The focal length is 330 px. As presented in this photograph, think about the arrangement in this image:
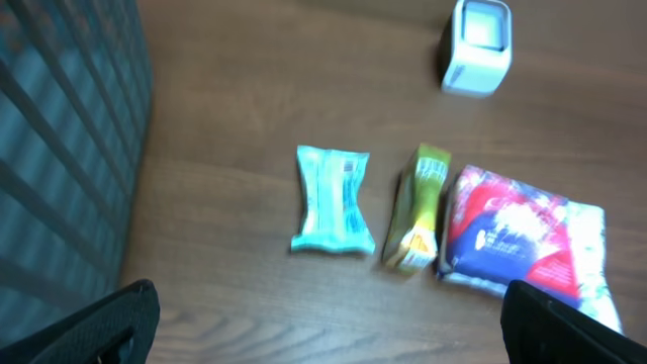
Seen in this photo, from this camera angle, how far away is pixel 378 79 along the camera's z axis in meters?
0.514

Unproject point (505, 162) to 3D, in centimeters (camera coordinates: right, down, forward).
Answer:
(25.4, -2.9, 46.0)

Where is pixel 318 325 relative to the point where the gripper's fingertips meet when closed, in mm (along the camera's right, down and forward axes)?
(-5, 103, 219)

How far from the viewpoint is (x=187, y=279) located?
0.319m

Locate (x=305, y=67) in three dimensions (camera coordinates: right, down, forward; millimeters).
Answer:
(-30, -178, 504)

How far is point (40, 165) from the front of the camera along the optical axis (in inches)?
6.59

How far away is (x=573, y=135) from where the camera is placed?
1.671 ft

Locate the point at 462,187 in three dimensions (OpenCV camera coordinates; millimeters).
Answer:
(151, 5, 360)

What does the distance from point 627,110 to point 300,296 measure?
0.643m

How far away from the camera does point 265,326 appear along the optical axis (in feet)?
1.008

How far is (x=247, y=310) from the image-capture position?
312 millimetres

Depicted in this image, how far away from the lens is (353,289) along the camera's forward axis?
1.104ft

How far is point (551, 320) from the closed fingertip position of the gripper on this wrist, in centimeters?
5.6

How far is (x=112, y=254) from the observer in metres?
0.264

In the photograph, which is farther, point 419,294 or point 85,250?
point 419,294

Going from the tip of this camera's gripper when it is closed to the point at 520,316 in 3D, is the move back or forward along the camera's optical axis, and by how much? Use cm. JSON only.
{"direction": "back", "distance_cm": 1.7}

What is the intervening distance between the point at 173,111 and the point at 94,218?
0.228 m

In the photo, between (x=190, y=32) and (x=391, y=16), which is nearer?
(x=190, y=32)

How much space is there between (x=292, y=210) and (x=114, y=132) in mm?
187

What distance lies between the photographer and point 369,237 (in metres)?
0.340

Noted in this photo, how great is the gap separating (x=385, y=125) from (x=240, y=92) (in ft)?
0.686

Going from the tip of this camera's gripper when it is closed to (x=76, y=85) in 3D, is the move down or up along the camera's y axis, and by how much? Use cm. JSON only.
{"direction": "up", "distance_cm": 9.4}

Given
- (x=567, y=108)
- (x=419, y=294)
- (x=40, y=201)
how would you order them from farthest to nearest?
(x=567, y=108), (x=419, y=294), (x=40, y=201)

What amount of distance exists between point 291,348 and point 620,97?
0.695 metres

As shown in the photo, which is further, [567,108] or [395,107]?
[567,108]

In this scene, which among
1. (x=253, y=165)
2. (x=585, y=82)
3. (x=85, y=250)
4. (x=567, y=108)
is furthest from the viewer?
(x=585, y=82)

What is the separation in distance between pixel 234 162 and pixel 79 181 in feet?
0.643
